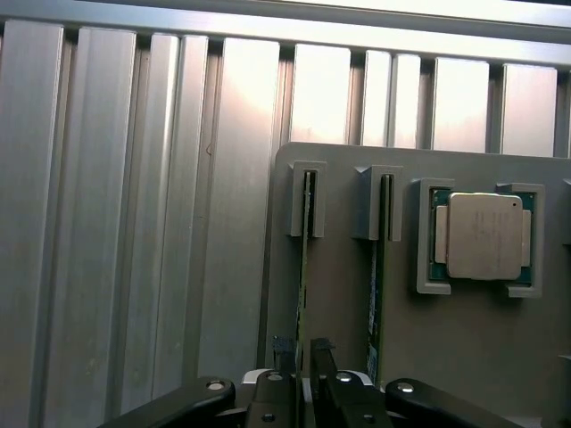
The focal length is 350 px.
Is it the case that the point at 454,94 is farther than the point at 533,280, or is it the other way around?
the point at 454,94

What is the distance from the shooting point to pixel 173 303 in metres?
0.19

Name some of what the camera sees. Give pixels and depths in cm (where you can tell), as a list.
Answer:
- grey holder (344, 293): 18.4 cm
- ram (303, 258)

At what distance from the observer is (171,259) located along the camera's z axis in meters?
0.19

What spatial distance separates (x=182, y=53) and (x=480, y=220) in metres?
0.18

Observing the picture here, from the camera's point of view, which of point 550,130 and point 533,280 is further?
point 550,130

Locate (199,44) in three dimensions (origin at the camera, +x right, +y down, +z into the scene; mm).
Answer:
(-47, -96, 193)

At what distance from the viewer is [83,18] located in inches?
7.52

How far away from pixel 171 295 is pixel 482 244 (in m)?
0.16

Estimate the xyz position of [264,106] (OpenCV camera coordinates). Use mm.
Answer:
(-11, -61, 193)

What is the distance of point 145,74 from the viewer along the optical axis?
0.639 feet

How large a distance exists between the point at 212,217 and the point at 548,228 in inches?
7.17

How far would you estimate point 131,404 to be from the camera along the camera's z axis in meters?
0.19

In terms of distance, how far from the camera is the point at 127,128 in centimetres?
19.1

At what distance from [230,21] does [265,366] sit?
0.19 m

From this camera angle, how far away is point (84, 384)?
18.5cm

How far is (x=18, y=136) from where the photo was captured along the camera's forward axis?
18.8 centimetres
